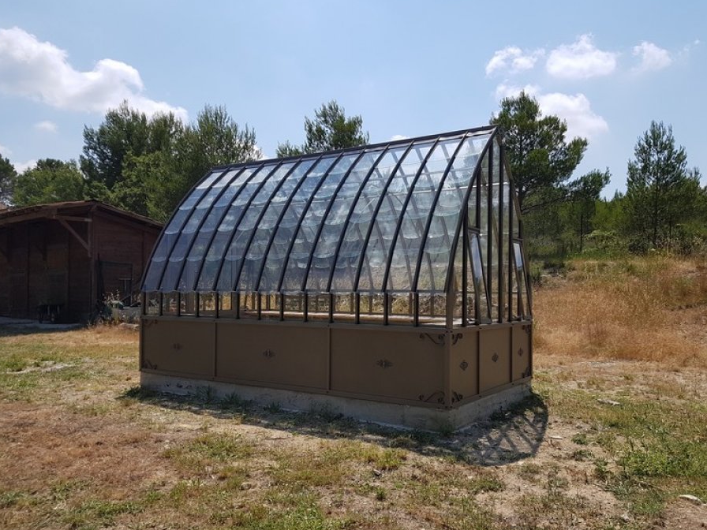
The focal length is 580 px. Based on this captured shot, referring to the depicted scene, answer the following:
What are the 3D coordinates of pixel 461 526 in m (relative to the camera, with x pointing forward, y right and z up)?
(5.36, 1.01, -2.43)

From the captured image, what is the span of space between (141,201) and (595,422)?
45.4 m

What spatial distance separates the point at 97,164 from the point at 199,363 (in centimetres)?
4824

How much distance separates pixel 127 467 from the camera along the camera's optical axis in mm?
6997

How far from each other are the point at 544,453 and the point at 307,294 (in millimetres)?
4612

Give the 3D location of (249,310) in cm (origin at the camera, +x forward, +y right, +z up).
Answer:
(1349, -241, -106)

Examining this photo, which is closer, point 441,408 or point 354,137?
point 441,408

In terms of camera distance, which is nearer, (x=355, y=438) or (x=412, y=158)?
(x=355, y=438)

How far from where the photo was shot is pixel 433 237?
369 inches

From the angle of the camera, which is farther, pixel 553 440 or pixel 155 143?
pixel 155 143

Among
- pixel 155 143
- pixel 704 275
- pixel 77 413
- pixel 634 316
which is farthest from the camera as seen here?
pixel 155 143

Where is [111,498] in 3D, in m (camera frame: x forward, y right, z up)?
(6.05, -2.52, -2.43)

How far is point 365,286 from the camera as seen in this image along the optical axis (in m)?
9.93

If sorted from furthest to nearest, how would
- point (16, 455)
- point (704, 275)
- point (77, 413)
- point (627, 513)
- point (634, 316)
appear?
point (704, 275)
point (634, 316)
point (77, 413)
point (16, 455)
point (627, 513)

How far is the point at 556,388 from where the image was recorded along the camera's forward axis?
11981 mm

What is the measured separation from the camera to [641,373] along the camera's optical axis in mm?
13682

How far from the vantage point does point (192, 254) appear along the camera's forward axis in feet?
40.0

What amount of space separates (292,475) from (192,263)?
646cm

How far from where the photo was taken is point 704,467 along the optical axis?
6.90 metres

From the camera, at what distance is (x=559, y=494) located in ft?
20.4

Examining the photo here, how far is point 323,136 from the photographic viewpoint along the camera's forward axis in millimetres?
33955

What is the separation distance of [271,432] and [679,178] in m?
28.6

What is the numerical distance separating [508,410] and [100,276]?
2046 cm
